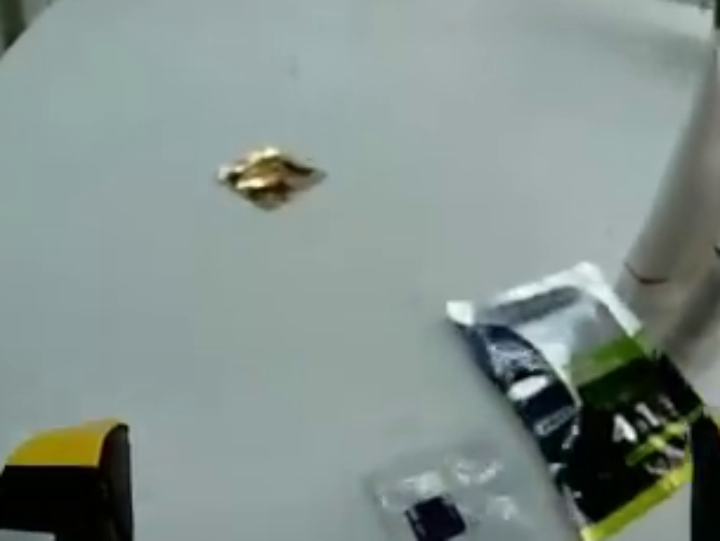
Q1. Of the two, pixel (x=95, y=150) and pixel (x=692, y=282), which is closest to the camera?
A1. pixel (x=692, y=282)

Q2. Distance of pixel (x=95, y=150) relative to pixel (x=213, y=287) (mm)?
A2. 216

Q3. Pixel (x=622, y=364) is it farther from camera than pixel (x=371, y=209)? (Y/N)
A3. N

